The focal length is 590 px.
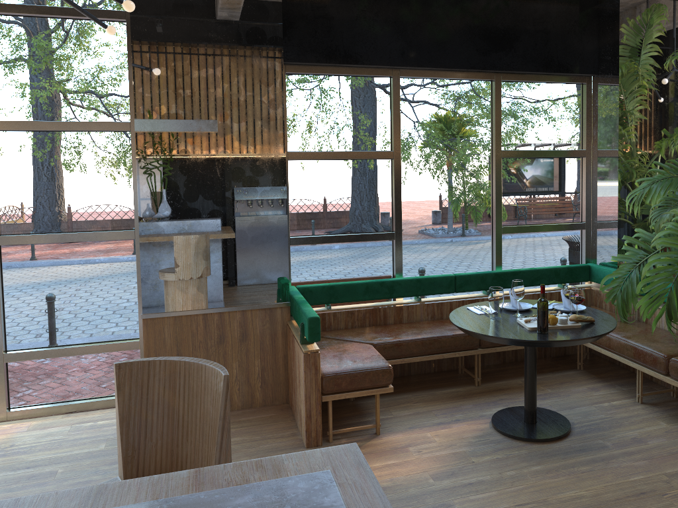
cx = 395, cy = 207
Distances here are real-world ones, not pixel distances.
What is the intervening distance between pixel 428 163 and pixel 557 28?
1717 mm

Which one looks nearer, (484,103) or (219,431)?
(219,431)

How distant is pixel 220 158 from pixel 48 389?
216 cm

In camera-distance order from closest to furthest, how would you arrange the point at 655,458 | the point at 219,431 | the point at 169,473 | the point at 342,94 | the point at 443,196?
the point at 169,473 < the point at 219,431 < the point at 655,458 < the point at 342,94 < the point at 443,196

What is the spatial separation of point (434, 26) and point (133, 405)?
12.8 ft

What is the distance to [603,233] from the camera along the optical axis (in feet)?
18.1

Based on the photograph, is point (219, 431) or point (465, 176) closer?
point (219, 431)

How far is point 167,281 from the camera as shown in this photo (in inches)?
164

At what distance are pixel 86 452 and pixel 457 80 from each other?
157 inches

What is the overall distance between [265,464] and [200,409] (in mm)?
661

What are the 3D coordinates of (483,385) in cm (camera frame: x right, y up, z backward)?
(72, -145, -477)

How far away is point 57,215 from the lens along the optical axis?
4321 mm

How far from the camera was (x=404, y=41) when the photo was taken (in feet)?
16.1

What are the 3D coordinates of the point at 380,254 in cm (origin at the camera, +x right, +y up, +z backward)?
(-13, -41, -511)

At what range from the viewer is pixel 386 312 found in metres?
4.95

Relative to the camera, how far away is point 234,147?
4.26 metres

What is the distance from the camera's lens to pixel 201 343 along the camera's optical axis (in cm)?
426

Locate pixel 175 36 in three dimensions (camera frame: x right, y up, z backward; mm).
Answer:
(-1531, 1189, -4100)

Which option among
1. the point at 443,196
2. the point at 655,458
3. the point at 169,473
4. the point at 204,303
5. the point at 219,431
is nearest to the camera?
the point at 169,473

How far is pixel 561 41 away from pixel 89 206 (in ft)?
13.8

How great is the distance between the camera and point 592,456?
3.57 meters

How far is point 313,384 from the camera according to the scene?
147 inches

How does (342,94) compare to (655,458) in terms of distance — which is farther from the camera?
(342,94)
